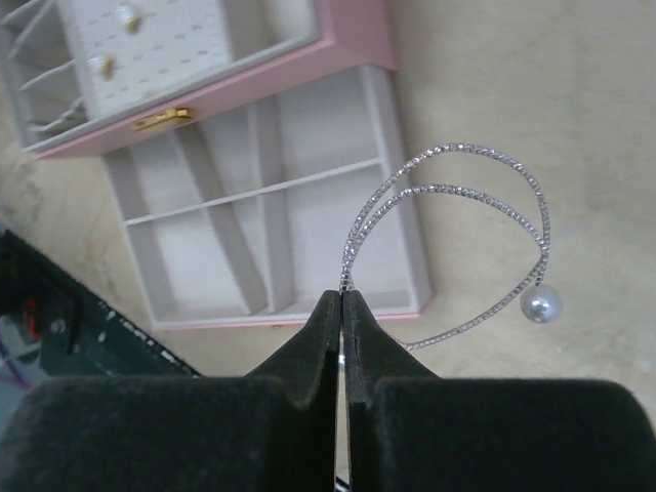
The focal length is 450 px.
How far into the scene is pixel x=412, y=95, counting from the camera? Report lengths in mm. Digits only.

247

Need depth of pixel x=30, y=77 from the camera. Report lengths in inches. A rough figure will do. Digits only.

12

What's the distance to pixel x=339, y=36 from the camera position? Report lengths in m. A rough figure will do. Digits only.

0.19

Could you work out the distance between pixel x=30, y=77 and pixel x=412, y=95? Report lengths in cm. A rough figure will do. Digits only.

24

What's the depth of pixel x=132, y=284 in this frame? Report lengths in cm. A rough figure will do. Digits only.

40

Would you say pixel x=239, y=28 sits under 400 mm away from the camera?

yes

